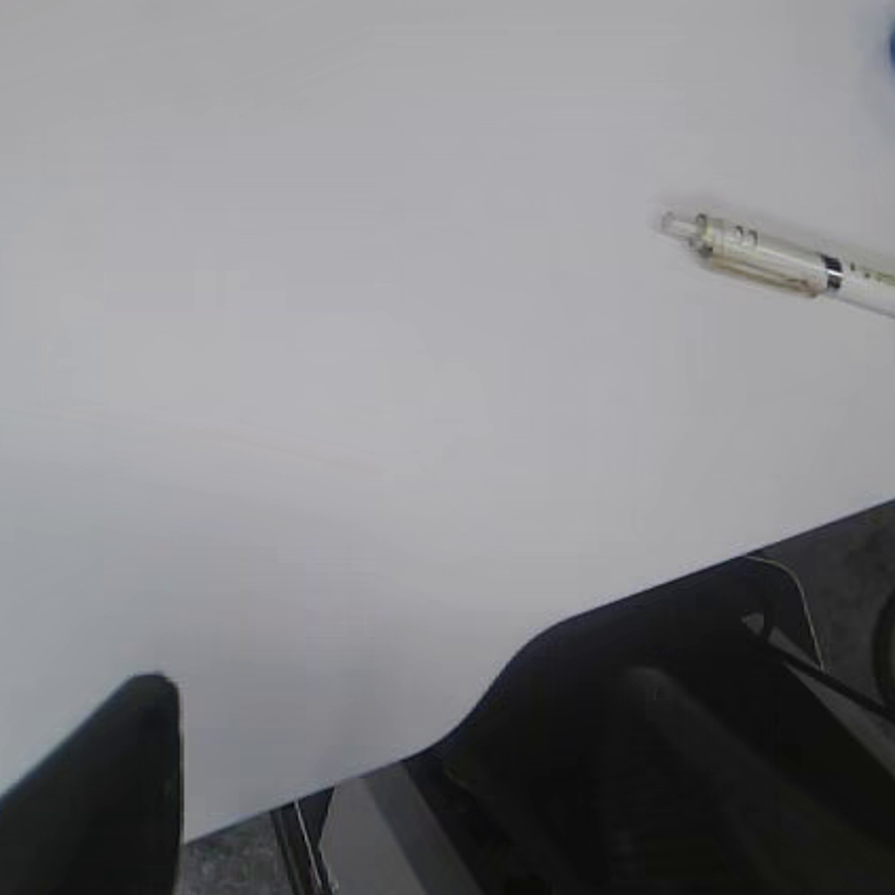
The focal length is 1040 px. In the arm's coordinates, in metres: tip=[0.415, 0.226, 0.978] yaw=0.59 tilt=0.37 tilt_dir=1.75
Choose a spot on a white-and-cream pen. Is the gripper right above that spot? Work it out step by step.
White-and-cream pen: pixel (851, 286)
Spot straight below the gripper: (282, 552)
Offset right in the image: about 0.190 m
Offset up in the image: about 0.089 m
Image right, in the arm's axes = (cos(yaw), sin(yaw)) = (cos(0.59), sin(0.59)) = (0.831, 0.556)
Image up, in the arm's axes = (-sin(yaw), cos(yaw)) = (-0.556, 0.831)
Move = offset right * image right + offset up * image up = 0.190 * (0.831, 0.556) + 0.089 * (-0.556, 0.831) = (0.108, 0.180) m
New position = tip + move = (0.415, 0.226) + (0.108, 0.180) = (0.523, 0.406) m
Length of the move = sqrt(0.108^2 + 0.180^2) = 0.210 m
Lined up (within 0.02 m)? 0.210 >= 0.02, so no
